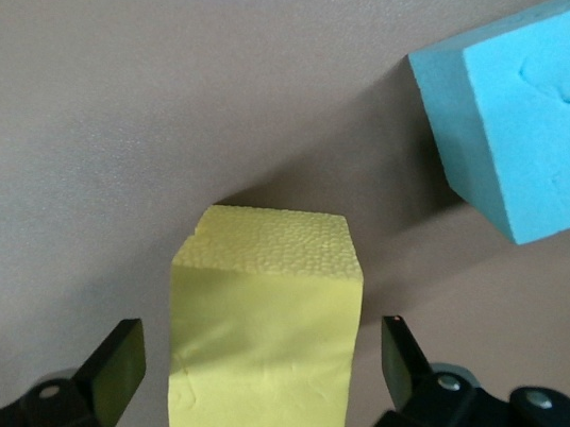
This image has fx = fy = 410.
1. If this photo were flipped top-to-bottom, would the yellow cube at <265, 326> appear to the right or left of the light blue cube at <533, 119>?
Left.
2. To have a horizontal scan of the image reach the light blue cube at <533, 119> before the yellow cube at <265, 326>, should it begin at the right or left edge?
Right.
